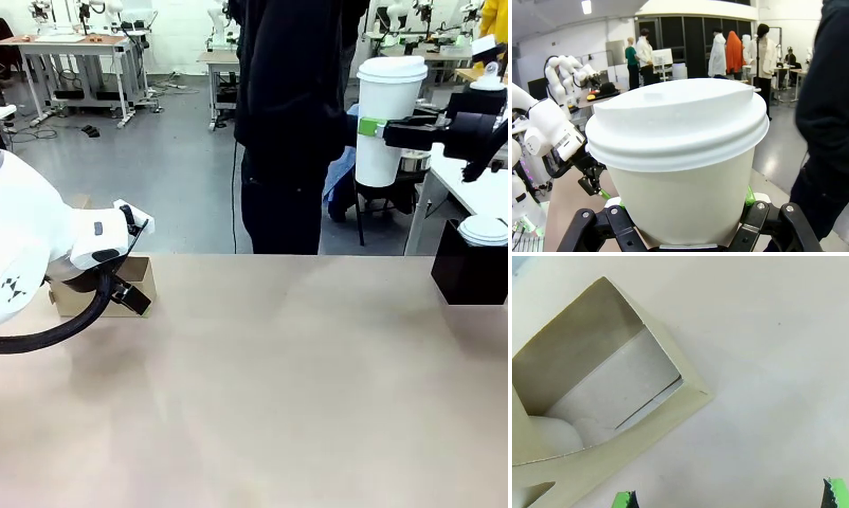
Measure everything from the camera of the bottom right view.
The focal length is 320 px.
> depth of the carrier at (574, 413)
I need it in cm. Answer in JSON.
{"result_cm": 27.5}
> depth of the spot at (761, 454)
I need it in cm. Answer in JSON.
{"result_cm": 22.8}
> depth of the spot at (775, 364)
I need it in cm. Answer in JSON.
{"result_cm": 23.7}
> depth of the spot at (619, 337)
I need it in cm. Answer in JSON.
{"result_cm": 25.6}
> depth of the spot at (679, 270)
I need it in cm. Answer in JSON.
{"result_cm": 27.3}
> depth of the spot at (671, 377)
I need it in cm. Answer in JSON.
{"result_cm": 25.7}
